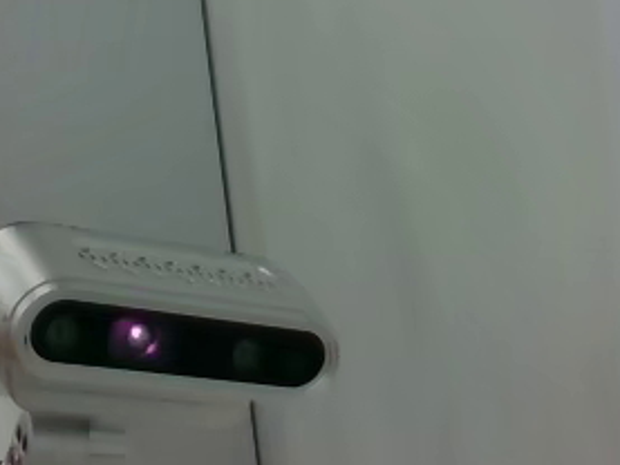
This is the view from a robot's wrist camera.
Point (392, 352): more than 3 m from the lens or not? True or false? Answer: false
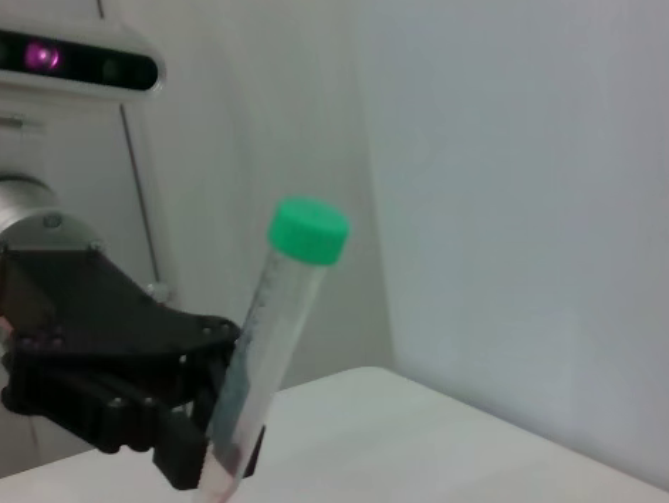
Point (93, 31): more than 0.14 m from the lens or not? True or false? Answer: true
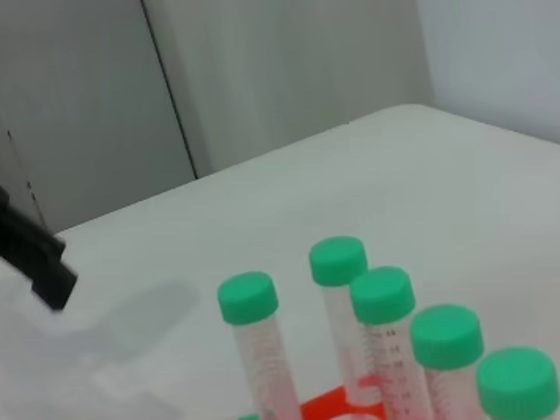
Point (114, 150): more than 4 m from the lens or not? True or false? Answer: false
